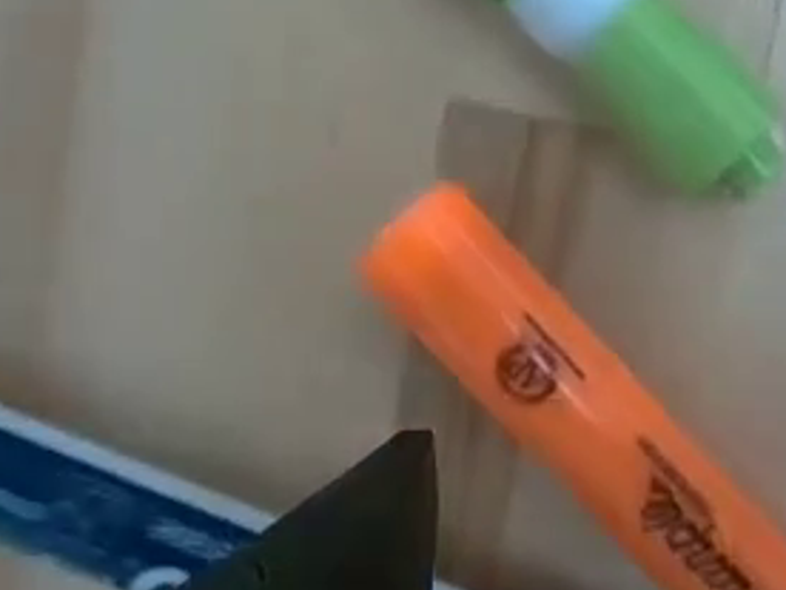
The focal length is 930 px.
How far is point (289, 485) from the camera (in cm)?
13.7
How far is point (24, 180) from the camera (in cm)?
13.4
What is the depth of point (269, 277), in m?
0.134
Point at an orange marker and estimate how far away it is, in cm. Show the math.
Location: (619, 483)
Edge pixels: (617, 540), (709, 455)
Span in pixels = √((709 - 617)² + (540 - 455)²) = 125 px
True span ≈ 1.7 cm
Distance = focal length × true span / span in pixels = 930 × 1.7 / 125 = 12.6 cm
